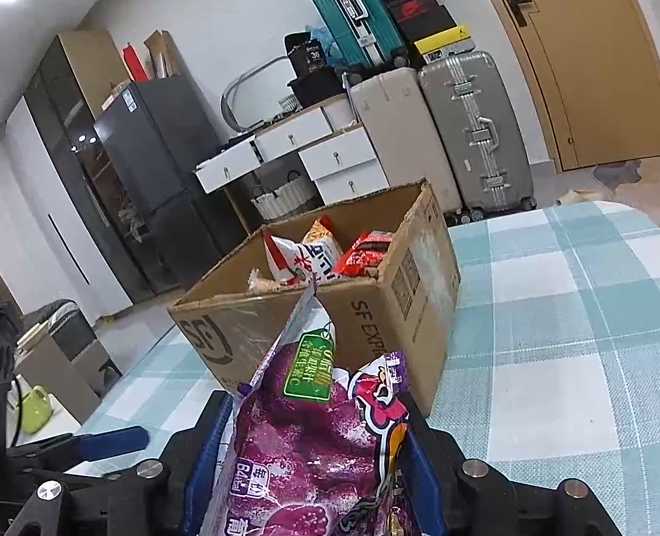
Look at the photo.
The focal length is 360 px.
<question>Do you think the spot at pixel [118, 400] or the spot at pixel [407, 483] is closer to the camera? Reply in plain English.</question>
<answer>In this photo, of the spot at pixel [118, 400] and the spot at pixel [407, 483], the one closer to the camera is the spot at pixel [407, 483].</answer>
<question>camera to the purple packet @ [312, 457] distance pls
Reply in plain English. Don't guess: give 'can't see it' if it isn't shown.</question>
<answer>From where the picture was taken, the purple packet @ [312, 457] is about 87 millimetres away.</answer>
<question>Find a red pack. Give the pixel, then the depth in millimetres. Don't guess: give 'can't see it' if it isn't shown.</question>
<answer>[365, 253], 258 millimetres</answer>
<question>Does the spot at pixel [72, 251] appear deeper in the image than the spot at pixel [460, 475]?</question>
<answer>yes</answer>
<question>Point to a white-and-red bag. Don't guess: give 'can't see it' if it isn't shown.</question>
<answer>[306, 259]</answer>
